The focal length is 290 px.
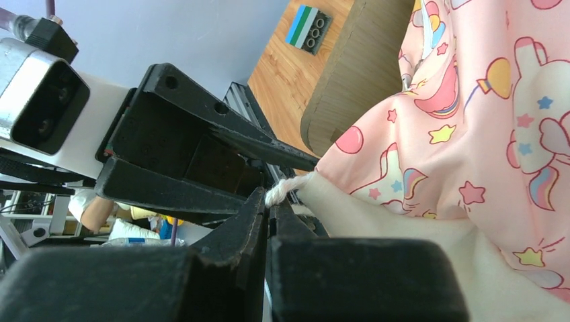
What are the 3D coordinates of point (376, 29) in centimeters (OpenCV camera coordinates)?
(6.7, -9.3, 20.5)

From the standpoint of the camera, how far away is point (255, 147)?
0.185m

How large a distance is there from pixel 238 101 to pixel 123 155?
53.1cm

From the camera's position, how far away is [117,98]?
17.2 centimetres

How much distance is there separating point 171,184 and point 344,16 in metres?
0.384

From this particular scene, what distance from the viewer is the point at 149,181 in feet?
0.525

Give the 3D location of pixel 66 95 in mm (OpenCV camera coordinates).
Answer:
(-111, -33, 147)

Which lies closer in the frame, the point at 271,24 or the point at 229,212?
the point at 229,212

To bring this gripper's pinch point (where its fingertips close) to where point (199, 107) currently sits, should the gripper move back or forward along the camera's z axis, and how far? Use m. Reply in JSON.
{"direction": "forward", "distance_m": 0.028}

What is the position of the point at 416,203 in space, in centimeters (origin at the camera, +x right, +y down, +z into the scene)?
(5.3, 1.8, 11.4)

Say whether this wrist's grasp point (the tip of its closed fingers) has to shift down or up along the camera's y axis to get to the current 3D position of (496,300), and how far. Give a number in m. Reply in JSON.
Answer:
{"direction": "down", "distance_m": 0.034}

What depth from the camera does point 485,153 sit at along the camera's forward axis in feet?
0.313

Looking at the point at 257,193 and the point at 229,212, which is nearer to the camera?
the point at 257,193

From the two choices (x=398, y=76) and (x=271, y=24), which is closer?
(x=398, y=76)

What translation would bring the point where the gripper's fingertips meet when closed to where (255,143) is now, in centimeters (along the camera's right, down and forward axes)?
(-1.1, -2.8, 3.3)

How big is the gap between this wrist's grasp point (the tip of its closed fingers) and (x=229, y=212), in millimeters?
35

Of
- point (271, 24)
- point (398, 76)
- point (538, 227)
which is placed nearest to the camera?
point (538, 227)

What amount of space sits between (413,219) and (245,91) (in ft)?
2.061

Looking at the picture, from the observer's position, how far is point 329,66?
0.694 feet

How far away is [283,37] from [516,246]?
0.543 metres

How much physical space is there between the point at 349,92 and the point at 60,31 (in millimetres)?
179

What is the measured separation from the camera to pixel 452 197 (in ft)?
0.346

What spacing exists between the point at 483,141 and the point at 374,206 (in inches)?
1.88

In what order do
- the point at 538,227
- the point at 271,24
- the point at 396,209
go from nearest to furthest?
the point at 538,227, the point at 396,209, the point at 271,24

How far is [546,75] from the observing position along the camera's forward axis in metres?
0.096

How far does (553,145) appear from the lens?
0.300ft

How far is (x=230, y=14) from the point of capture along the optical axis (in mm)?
601
